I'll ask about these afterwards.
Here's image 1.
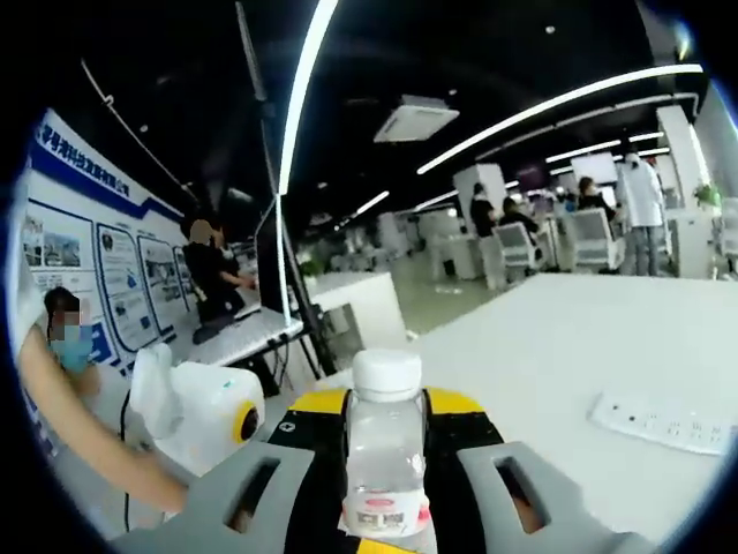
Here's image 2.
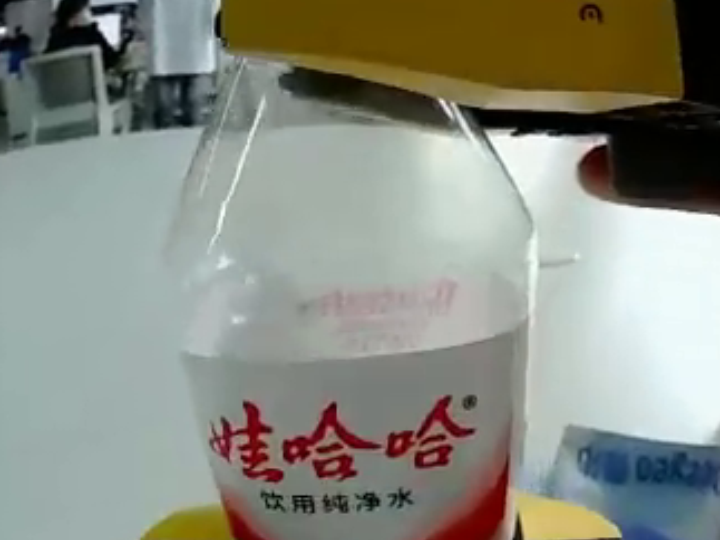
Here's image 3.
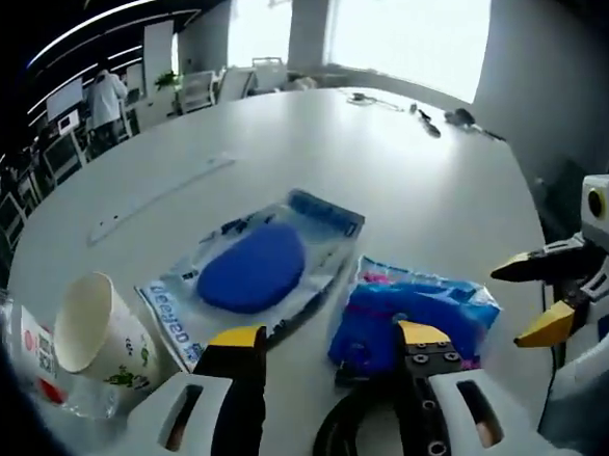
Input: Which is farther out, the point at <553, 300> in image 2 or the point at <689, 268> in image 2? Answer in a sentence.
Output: The point at <689, 268> in image 2, it's more distant.
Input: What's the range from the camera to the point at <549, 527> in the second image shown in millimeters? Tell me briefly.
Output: About 83 millimeters.
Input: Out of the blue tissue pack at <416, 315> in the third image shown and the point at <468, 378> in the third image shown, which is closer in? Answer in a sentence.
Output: The point at <468, 378> in the third image shown is closer to the camera.
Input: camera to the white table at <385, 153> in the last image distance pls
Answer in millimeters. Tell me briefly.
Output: Around 416 millimeters.
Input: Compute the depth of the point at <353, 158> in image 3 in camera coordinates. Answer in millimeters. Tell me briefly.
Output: 386 millimeters from the camera.
